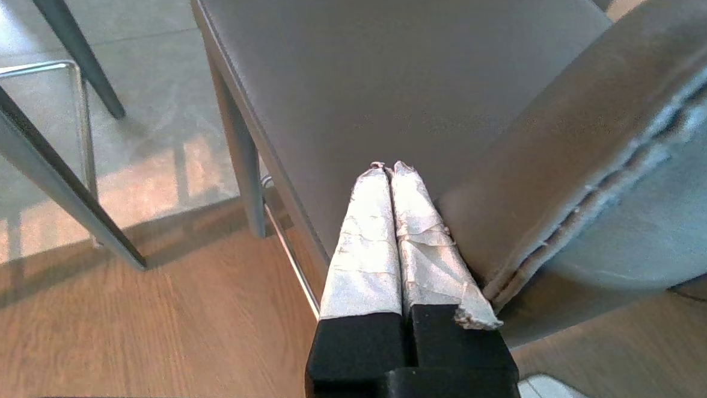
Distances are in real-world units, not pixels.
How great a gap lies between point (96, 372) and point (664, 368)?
1135 mm

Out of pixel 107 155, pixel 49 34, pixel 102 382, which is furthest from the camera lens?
pixel 49 34

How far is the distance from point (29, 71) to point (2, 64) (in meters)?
0.085

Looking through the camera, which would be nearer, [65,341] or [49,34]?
[65,341]

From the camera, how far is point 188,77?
42.89 inches

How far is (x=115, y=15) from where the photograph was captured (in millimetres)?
1193

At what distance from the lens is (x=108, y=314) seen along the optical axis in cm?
74.8

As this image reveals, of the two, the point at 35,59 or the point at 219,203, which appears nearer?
the point at 219,203

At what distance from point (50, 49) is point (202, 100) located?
470mm

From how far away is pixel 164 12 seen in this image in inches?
47.98

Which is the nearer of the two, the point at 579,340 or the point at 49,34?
the point at 579,340

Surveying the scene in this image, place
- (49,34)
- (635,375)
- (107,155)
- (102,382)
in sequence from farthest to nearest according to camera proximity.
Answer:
(49,34), (107,155), (635,375), (102,382)

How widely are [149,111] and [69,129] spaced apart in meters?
0.190

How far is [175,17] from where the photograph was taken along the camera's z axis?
121.4 centimetres

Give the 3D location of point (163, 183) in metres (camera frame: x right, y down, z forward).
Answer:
(-0.444, -0.037, 0.909)

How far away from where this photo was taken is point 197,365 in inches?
28.44

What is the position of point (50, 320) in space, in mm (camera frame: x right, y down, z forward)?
(-574, 231, 729)

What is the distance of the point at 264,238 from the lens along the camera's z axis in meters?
0.861

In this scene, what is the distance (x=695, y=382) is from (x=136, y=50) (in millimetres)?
1612

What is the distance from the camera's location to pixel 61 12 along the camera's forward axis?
28.59 inches

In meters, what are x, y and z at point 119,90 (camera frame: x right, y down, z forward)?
(-0.627, -0.291, 1.040)

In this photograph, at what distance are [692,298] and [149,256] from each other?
4.067 ft

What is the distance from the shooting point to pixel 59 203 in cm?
57.0
